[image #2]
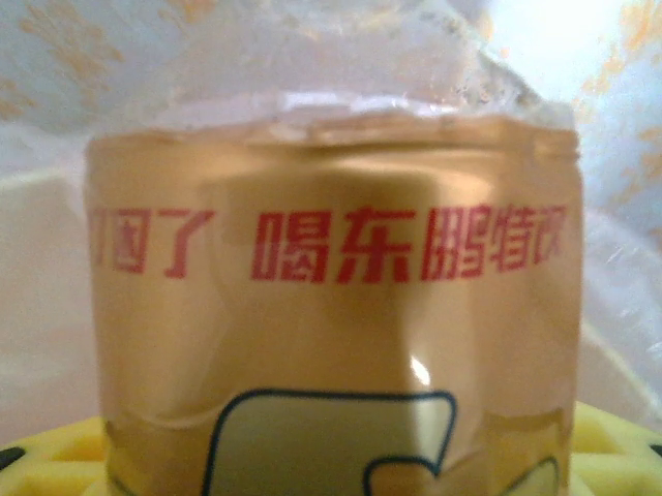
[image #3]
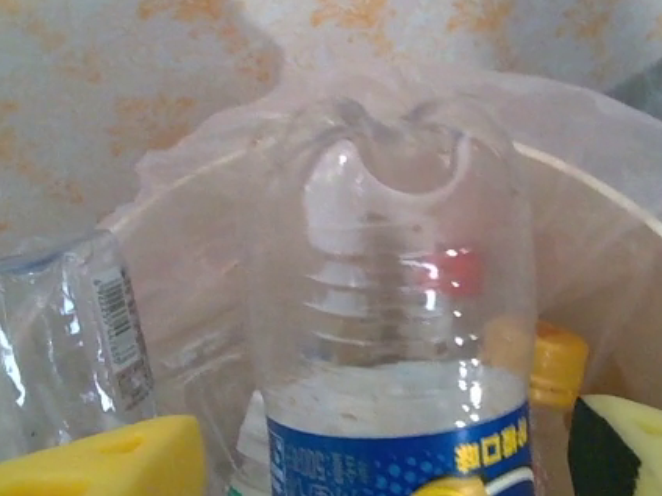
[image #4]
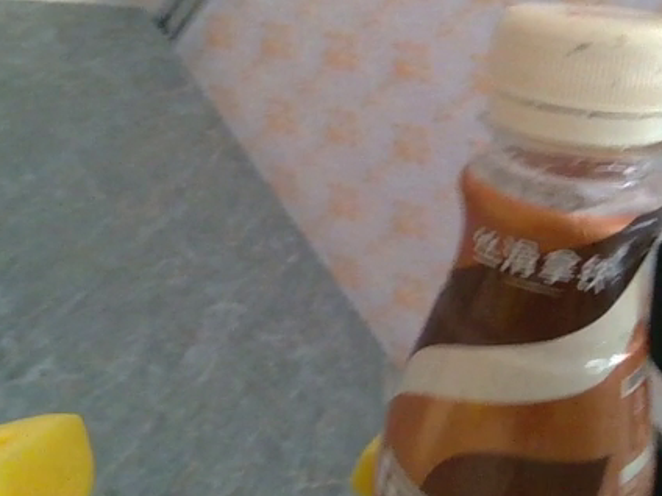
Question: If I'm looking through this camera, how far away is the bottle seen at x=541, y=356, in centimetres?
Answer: 10.3 cm.

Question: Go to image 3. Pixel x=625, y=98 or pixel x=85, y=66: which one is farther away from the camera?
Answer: Pixel x=625, y=98.

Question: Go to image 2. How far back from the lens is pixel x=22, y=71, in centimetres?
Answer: 26.4 cm.

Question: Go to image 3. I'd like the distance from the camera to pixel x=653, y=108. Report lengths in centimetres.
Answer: 46.6 cm.

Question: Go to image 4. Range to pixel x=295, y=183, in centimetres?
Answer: 81.5 cm.

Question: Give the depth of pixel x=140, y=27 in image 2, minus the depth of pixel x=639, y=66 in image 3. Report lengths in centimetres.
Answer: -25.3 cm.

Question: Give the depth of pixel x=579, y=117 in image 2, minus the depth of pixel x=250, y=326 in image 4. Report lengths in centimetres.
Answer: -40.3 cm.

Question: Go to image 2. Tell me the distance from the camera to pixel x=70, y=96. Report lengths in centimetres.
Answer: 27.4 cm.

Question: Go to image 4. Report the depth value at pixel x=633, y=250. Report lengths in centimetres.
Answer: 9.7 cm.

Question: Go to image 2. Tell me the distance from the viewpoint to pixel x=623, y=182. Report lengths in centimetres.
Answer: 25.2 cm.

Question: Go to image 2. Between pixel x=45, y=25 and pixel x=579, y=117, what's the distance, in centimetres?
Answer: 30.8 cm.

